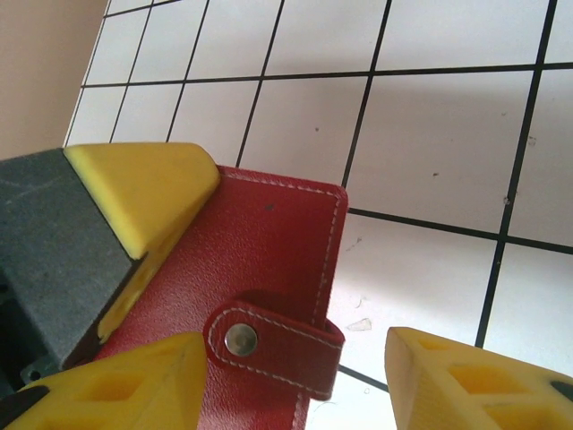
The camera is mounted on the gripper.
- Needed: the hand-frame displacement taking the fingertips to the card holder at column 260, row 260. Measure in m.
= left: 0.010, up: 0.012, forward: 0.024
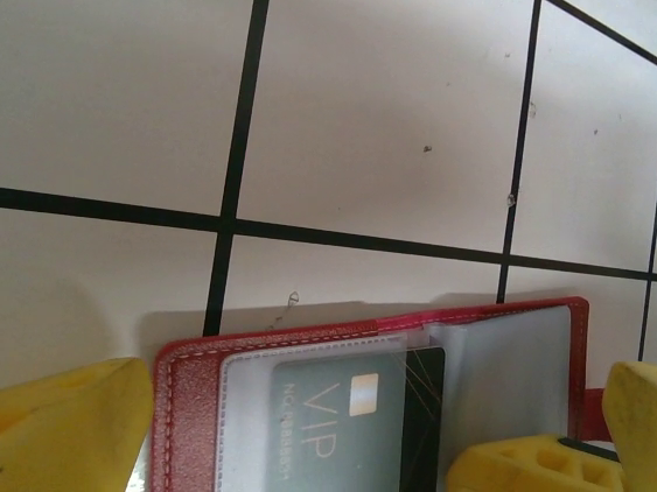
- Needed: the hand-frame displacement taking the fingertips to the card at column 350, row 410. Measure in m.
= left: 0.007, down: 0.032, forward: 0.020
